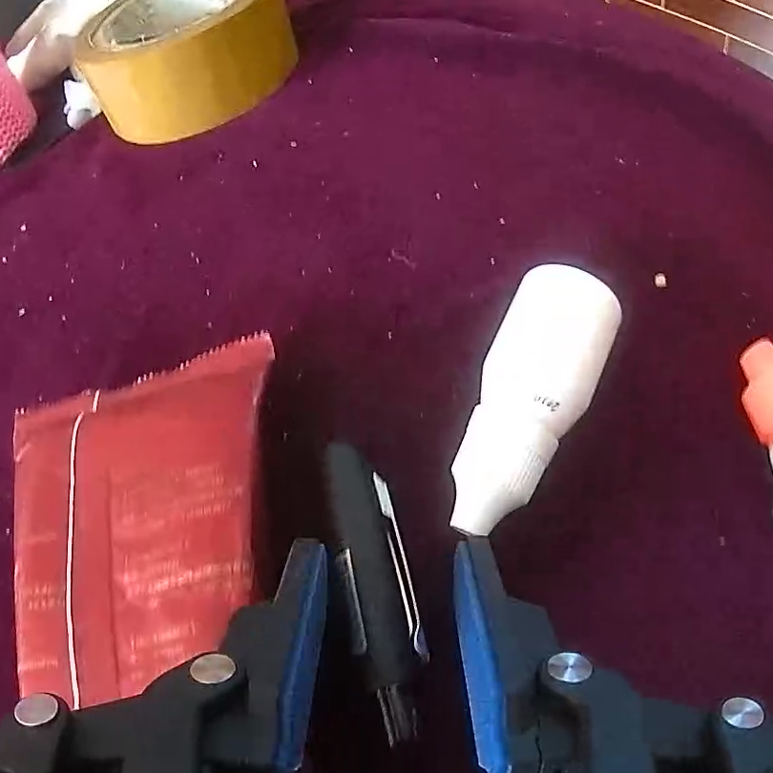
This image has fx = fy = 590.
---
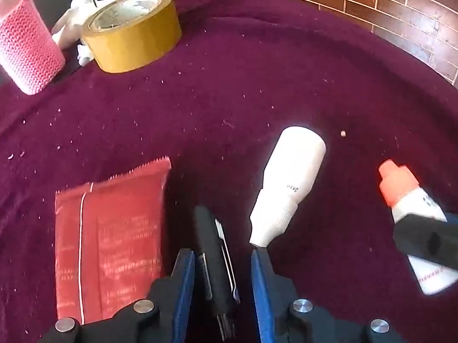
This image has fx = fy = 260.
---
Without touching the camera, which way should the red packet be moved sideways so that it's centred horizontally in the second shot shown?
right

